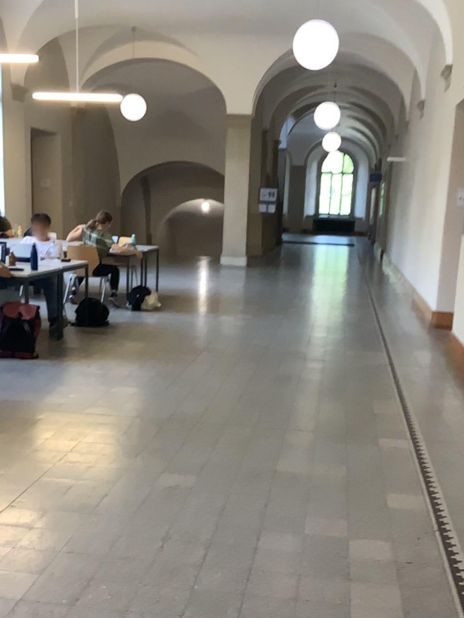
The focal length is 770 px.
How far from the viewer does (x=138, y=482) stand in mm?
3972

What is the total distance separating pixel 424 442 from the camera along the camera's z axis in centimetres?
476

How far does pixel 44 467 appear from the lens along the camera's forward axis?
4131 mm

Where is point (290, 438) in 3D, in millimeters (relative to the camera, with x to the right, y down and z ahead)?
(362, 804, 4737)

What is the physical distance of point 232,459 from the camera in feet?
14.2

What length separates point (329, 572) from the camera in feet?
10.2

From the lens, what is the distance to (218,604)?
2.81 metres

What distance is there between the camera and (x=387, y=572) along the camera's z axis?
3.11m

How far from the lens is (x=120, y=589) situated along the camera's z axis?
9.47 feet

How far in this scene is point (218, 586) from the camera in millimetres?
2940
